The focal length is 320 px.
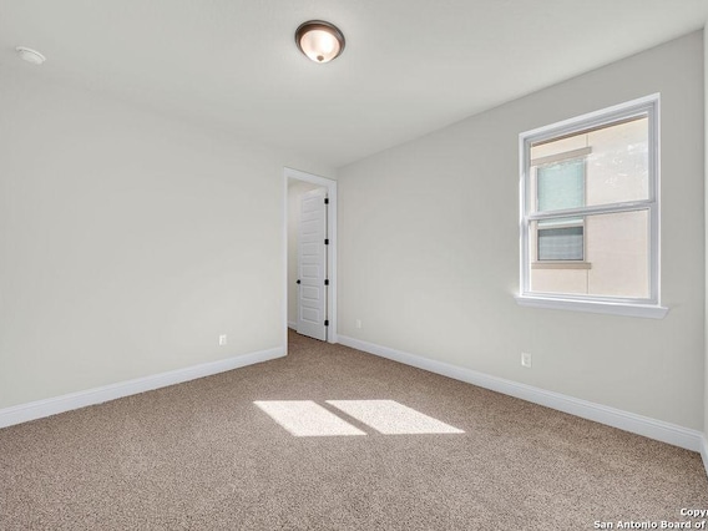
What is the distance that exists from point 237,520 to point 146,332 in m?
2.21

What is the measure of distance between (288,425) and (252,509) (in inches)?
32.4

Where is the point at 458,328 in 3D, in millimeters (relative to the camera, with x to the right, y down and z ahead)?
(1097, 660, 3299)

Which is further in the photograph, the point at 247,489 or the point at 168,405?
the point at 168,405

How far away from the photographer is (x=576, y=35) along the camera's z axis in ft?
6.59

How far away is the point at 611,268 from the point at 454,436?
174 centimetres

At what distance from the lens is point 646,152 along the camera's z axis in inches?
87.3

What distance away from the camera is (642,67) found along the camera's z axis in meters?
2.15

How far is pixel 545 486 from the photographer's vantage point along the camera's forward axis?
66.5 inches

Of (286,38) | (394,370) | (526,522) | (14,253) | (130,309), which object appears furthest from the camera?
(394,370)

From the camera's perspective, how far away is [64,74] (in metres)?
2.52

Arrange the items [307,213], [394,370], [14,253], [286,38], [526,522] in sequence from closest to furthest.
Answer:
[526,522]
[286,38]
[14,253]
[394,370]
[307,213]

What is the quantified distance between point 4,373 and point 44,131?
6.10ft

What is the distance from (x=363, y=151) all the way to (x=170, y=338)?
311 centimetres

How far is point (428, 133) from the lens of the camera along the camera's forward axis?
3591 mm

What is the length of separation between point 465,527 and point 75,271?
330 centimetres

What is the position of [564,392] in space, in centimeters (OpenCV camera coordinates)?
(172, 103, 254)

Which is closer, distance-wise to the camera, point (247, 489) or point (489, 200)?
point (247, 489)

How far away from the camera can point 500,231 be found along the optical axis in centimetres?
295

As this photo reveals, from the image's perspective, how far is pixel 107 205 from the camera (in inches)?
113

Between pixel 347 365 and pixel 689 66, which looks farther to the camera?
pixel 347 365

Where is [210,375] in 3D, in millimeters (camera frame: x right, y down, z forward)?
(-1534, 1181, 3455)

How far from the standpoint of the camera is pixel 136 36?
210 cm
